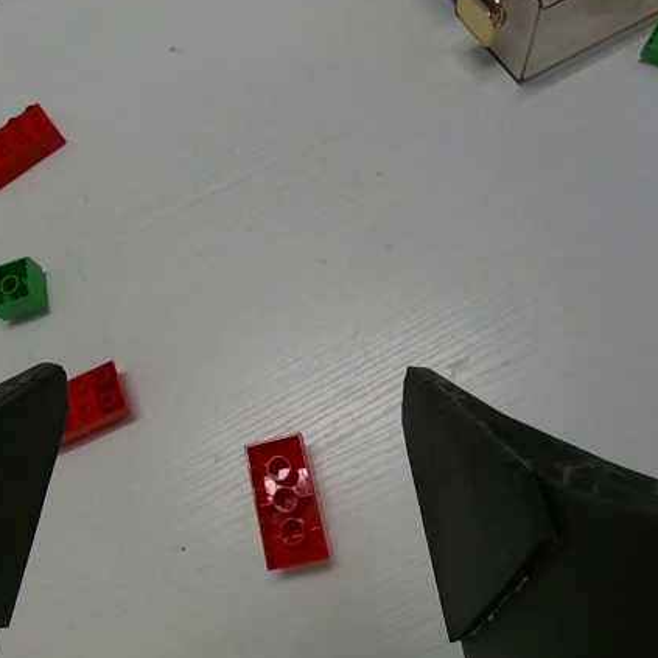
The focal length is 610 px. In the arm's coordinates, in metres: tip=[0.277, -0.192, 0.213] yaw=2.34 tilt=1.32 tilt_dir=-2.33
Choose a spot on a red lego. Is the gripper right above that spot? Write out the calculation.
Red lego: at (287, 501)
Going straight down, the gripper lands at: (309, 492)
Offset right in the picture ≈ -0.011 m
Offset up in the picture ≈ -0.004 m
Picture right, in the arm's axes = (cos(yaw), sin(yaw)) = (cos(2.34), sin(2.34)) = (-0.696, 0.718)
Picture up, in the arm's axes = (-sin(yaw), cos(yaw)) = (-0.718, -0.696)
Move = offset right * picture right + offset up * picture up = -0.011 * (-0.696, 0.718) + (-0.004) * (-0.718, -0.696) = (0.011, -0.005) m
Target = tip + move = (0.277, -0.192) + (0.011, -0.005) = (0.288, -0.197) m
Distance to move = sqrt(0.011^2 + (-0.005)^2) = 0.012 m
Lined up (within 0.02 m)? 0.012 < 0.02, so yes
